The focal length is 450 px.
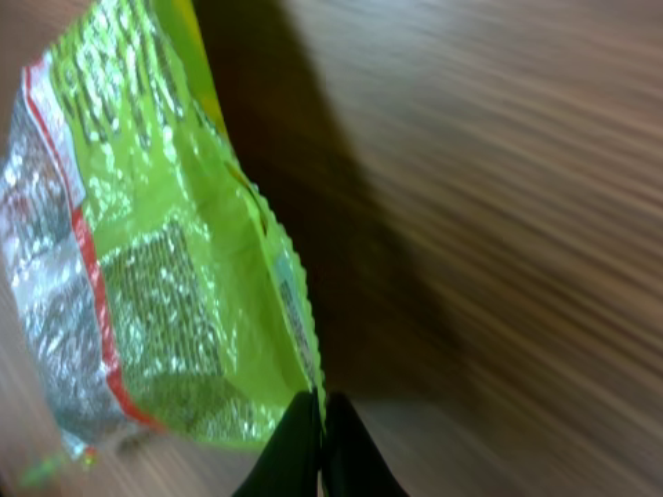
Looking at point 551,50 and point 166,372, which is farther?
point 166,372

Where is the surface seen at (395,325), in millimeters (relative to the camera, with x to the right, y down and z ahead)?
(15, 18, 107)

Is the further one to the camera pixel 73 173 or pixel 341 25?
pixel 73 173

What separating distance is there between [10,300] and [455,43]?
28.4 cm

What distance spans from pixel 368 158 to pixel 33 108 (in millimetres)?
117

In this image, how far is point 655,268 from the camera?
0.076 m

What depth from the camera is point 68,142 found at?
0.137 m

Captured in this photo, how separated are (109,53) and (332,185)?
71 mm

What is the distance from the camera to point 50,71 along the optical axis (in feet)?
0.446

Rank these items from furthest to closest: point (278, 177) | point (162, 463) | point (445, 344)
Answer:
point (162, 463), point (278, 177), point (445, 344)

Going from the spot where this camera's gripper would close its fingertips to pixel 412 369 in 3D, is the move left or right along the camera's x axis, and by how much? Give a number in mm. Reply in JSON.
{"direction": "right", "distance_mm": 21}

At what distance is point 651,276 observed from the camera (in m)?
0.077

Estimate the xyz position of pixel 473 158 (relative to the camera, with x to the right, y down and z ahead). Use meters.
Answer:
(0.029, -0.018, 0.091)

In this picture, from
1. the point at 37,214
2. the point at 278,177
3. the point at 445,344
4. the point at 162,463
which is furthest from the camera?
the point at 162,463

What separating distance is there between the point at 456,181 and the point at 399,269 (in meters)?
0.024

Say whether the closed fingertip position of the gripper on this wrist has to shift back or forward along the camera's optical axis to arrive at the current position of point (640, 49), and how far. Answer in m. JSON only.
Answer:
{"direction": "back", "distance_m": 0.022}

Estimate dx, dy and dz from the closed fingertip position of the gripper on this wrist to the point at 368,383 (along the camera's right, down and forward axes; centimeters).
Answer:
(1.2, 0.0, 2.0)

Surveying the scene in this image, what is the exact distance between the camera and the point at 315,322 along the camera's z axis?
0.122m

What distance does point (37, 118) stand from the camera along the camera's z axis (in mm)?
144

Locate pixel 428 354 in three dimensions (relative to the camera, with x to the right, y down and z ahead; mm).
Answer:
(22, 24, 103)

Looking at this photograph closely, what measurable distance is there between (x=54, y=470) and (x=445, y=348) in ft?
0.880

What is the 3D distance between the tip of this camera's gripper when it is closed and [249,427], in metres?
0.028

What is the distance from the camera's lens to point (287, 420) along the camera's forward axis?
3.01 inches

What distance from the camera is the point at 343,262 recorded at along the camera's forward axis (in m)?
0.113

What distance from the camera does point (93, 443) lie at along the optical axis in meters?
0.175

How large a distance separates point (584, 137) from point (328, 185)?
5.7 cm

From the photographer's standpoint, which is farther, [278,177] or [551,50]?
[278,177]
